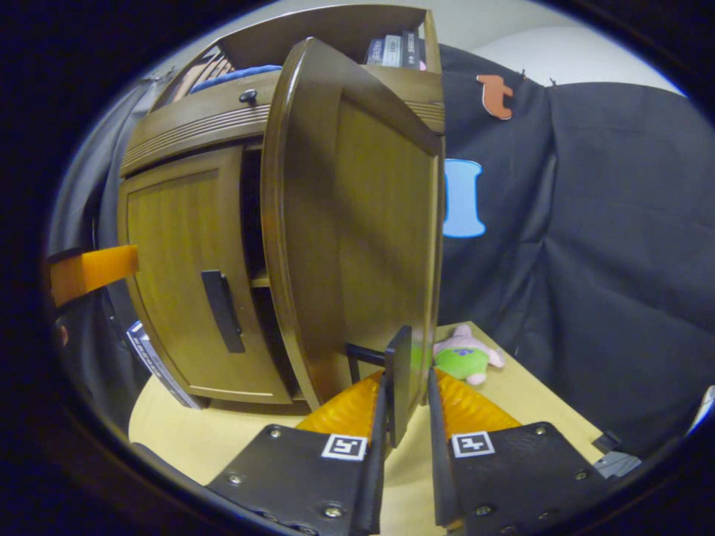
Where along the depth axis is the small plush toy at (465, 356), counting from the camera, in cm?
51.1
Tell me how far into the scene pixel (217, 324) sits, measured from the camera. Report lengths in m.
0.319
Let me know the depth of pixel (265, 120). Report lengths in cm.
24.6
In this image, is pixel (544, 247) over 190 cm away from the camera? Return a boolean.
False
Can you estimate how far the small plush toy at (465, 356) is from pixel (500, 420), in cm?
51.6
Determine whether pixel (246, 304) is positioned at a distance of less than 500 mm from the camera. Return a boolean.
True
